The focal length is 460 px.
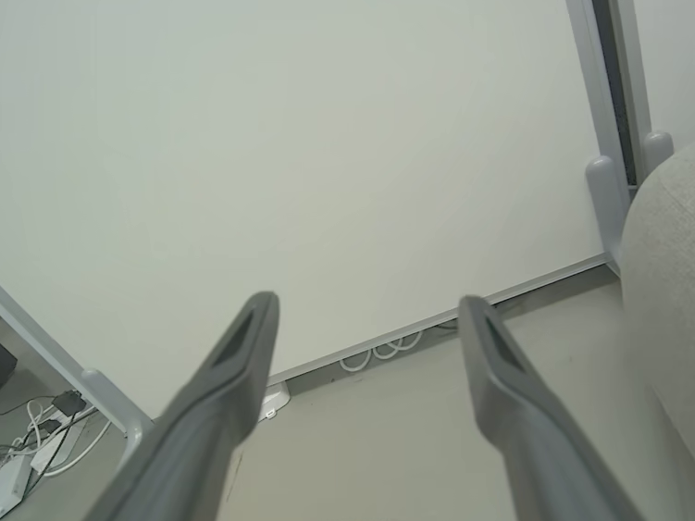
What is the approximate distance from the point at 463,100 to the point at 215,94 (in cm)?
32.5

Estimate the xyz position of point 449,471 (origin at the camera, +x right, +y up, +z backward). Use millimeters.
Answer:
(141, -293, -607)

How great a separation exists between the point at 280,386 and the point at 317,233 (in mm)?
360

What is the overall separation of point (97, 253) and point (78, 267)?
5.0 cm

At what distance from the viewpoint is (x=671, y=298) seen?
326mm

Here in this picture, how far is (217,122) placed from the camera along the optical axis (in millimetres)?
629

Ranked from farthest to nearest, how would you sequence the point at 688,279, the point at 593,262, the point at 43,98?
1. the point at 593,262
2. the point at 43,98
3. the point at 688,279

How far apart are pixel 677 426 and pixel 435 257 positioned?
0.402m

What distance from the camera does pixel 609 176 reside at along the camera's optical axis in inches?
25.03

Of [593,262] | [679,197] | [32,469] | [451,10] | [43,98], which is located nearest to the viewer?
[679,197]

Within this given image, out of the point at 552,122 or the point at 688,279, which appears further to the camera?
the point at 552,122

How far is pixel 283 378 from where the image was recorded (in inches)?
33.63

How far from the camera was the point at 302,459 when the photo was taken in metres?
0.757

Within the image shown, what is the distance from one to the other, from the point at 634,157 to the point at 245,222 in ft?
1.894

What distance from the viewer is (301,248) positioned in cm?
71.8

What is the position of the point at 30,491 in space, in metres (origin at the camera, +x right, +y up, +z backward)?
(-0.763, -0.555, -1.075)

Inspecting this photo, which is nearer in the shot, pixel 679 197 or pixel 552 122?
pixel 679 197

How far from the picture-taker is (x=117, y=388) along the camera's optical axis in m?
0.888

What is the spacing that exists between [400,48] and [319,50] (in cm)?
10.0

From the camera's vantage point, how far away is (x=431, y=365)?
2.619 ft

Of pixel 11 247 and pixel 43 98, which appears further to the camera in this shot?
pixel 11 247

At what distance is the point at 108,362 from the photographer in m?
0.853

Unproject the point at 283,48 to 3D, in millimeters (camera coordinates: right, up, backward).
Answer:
(-79, 264, -581)
